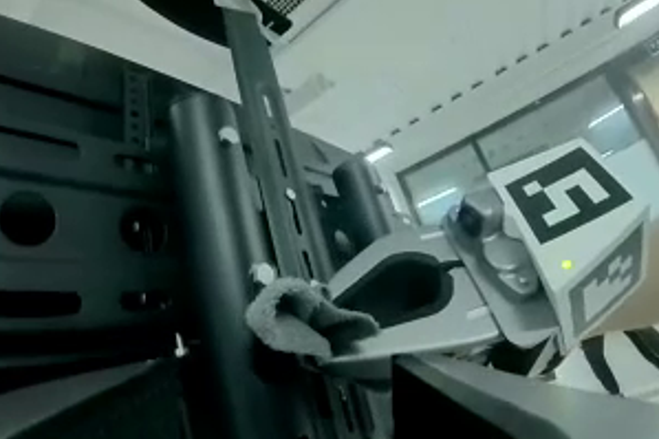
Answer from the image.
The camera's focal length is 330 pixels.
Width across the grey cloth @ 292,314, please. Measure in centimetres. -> 3.1
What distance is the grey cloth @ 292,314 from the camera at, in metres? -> 0.162
